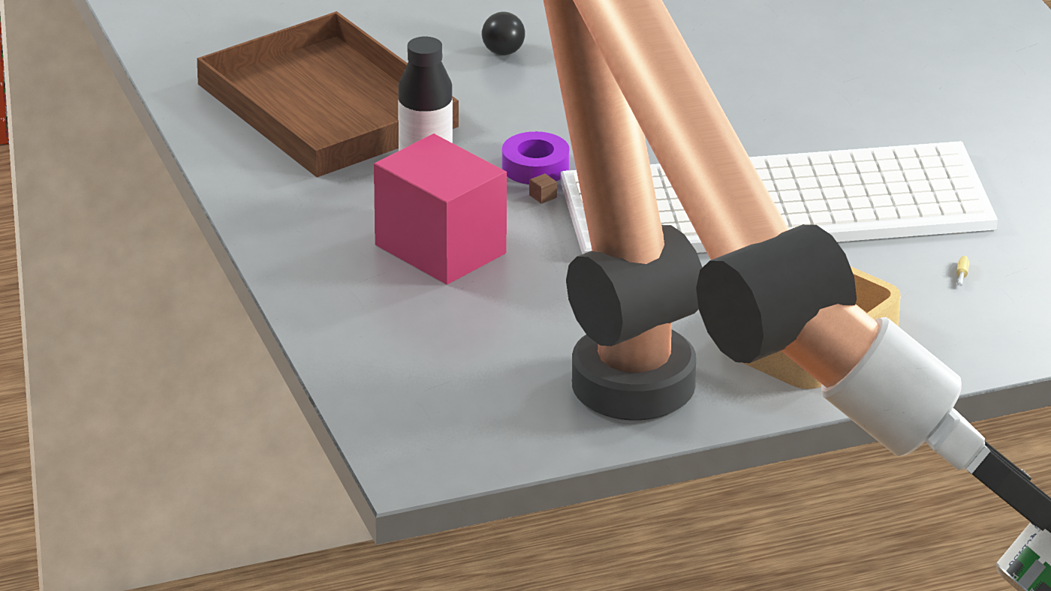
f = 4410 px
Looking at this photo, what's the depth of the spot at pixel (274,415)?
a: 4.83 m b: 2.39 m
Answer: a
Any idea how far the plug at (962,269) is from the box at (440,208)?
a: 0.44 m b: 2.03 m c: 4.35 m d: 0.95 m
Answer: a
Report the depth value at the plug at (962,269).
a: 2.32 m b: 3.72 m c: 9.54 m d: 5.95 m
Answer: b
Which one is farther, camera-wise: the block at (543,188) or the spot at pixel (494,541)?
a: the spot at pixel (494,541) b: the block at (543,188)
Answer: a
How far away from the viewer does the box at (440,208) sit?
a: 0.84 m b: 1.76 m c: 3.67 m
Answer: c
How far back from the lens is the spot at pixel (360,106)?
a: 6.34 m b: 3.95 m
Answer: b
